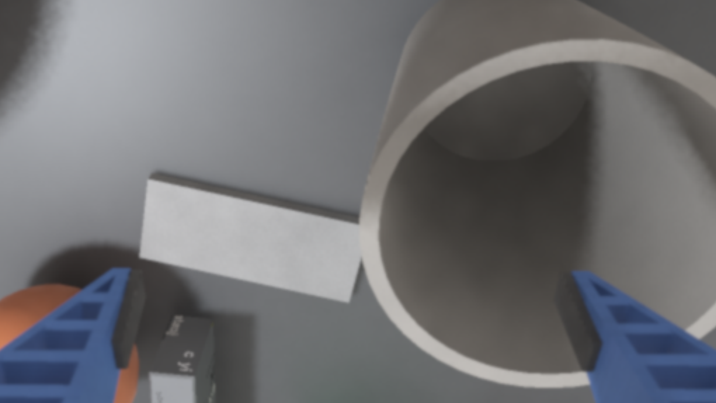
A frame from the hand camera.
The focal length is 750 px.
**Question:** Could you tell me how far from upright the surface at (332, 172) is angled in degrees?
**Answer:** 90

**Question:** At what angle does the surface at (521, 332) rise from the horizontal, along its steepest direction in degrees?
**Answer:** 85

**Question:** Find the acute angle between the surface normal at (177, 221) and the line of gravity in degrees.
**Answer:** 0

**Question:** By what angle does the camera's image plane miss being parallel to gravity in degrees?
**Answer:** 61

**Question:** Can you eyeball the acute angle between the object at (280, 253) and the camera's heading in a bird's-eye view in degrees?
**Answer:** 80

